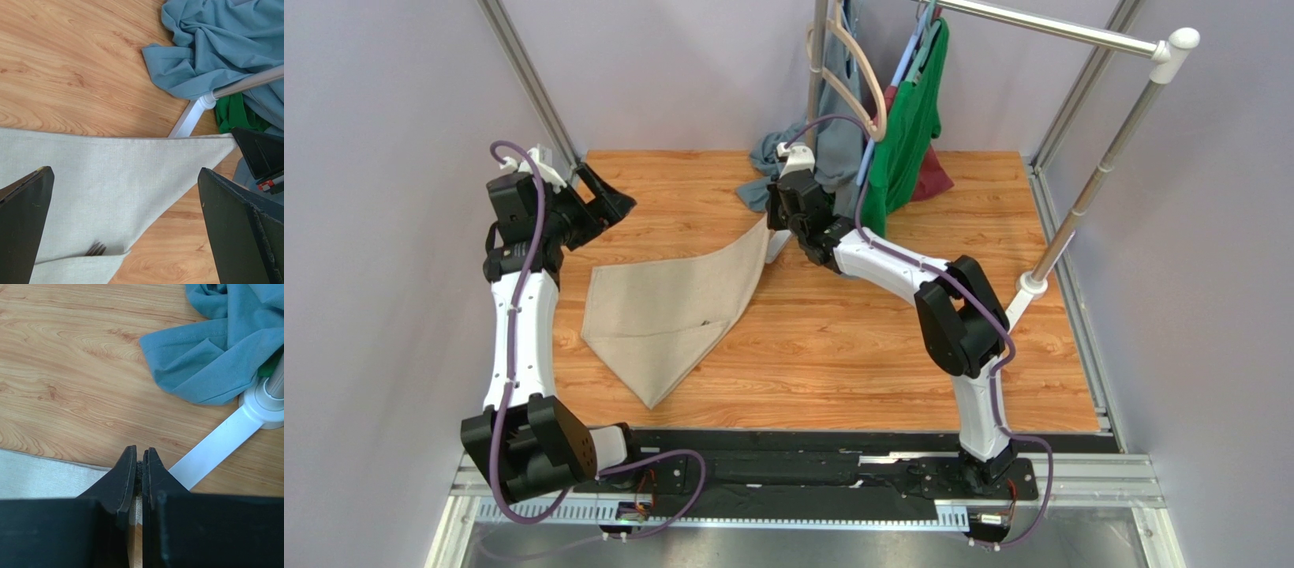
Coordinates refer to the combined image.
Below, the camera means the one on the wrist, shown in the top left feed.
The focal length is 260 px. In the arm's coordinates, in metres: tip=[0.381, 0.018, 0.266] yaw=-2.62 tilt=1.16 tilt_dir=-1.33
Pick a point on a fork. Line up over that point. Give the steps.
Fork: at (95, 249)
Going straight down, the gripper lands at: (26, 183)
Error right in the picture ≈ 0.110 m
Error up in the picture ≈ -0.096 m
Picture right, in the arm's axes = (cos(yaw), sin(yaw)) = (cos(-2.62), sin(-2.62)) = (-0.867, -0.498)
Picture up, in the arm's axes = (-sin(yaw), cos(yaw)) = (0.498, -0.867)
Move = error right × picture right + error up × picture up = 0.110 × (-0.867, -0.498) + (-0.096) × (0.498, -0.867) = (-0.143, 0.028) m
Target = tip + move = (0.381, 0.018) + (-0.143, 0.028) = (0.238, 0.046) m
Distance to move = √((-0.143)² + 0.028²) = 0.146 m
Lined up already (within 0.02 m)? 0.146 ≥ 0.02, so no
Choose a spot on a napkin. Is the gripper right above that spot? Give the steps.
Napkin: at (64, 175)
Going straight down, the gripper lands at: (26, 183)
Error right in the picture ≈ 0.052 m
Error up in the picture ≈ 0.015 m
Picture right, in the arm's axes = (cos(yaw), sin(yaw)) = (cos(-2.62), sin(-2.62)) = (-0.867, -0.498)
Picture up, in the arm's axes = (-sin(yaw), cos(yaw)) = (0.498, -0.867)
Move = error right × picture right + error up × picture up = 0.052 × (-0.867, -0.498) + 0.015 × (0.498, -0.867) = (-0.038, -0.039) m
Target = tip + move = (0.381, 0.018) + (-0.038, -0.039) = (0.343, -0.021) m
Distance to move = √((-0.038)² + (-0.039)²) = 0.054 m
Lined up (within 0.02 m)? 0.054 ≥ 0.02, so no
